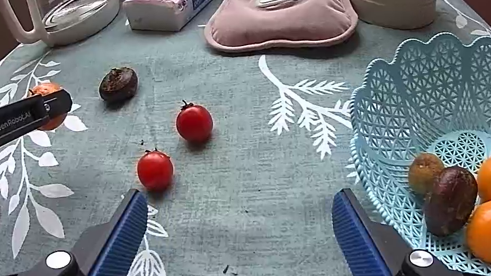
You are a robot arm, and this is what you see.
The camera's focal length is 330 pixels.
the dark fruit depth estimate: 31 cm
required jaw opening for the dark fruit: 5 cm
Euclidean distance the dark fruit seen at (118, 83) to the blue lattice basket seen at (452, 93): 31 cm
